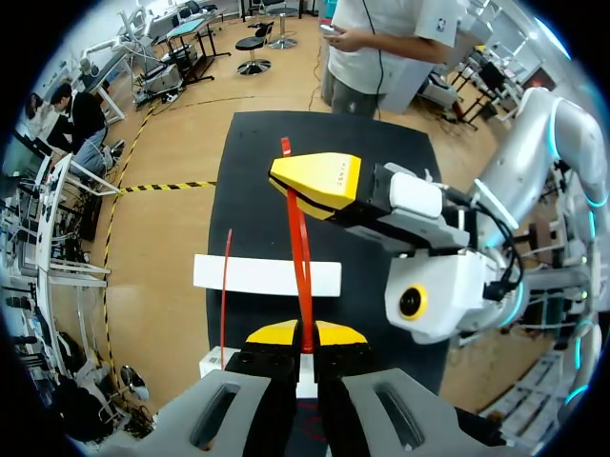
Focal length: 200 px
[request] What distance is pixel x=202, y=160 from the camera at?
a. 131 cm
b. 56 cm
c. 201 cm
d. 86 cm
[reply] a. 131 cm
[request] How far is pixel x=391, y=117 from the wooden table at x=257, y=209?
a. 687 cm
b. 347 cm
c. 1361 cm
d. 175 cm
[reply] d. 175 cm
[request] camera to the wooden table at x=257, y=209 distance pls
a. 134 cm
b. 48 cm
c. 80 cm
[reply] b. 48 cm
[request] Estimate the distance that separates the white block at x=267, y=276 and the black mat at x=381, y=144.
a. 15 cm
b. 34 cm
c. 22 cm
d. 51 cm
[reply] d. 51 cm
[request] Distance of the black mat at x=381, y=144 from the lens?
a. 91 cm
b. 55 cm
[reply] b. 55 cm
[request] Tell me the distance from the camera to pixel x=395, y=123.
a. 287 cm
b. 45 cm
c. 84 cm
d. 155 cm
[reply] d. 155 cm
[request] Report the depth value at pixel x=191, y=215.
a. 123 cm
b. 66 cm
c. 35 cm
[reply] a. 123 cm
[request] Farther one, the white block at x=267, y=276 or pixel x=391, y=117?
a. pixel x=391, y=117
b. the white block at x=267, y=276
[reply] a. pixel x=391, y=117
